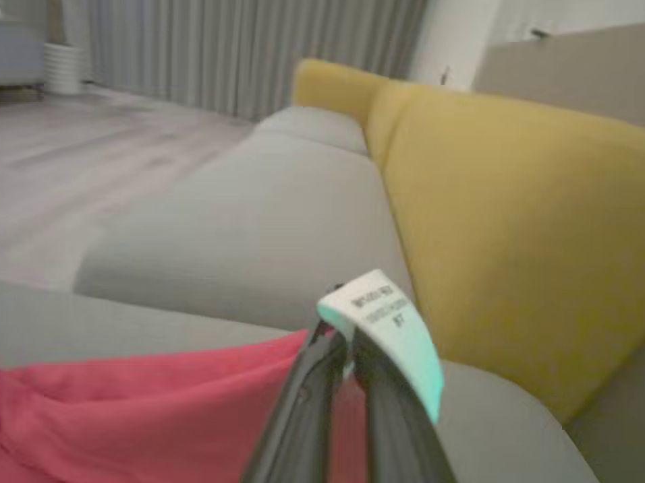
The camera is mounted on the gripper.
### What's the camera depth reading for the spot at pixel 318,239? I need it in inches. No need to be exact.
25 inches

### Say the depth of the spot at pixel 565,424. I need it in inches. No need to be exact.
21 inches

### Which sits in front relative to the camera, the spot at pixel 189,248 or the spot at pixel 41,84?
The spot at pixel 189,248

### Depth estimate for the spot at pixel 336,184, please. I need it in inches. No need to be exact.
37 inches

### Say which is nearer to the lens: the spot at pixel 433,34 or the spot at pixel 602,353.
The spot at pixel 602,353

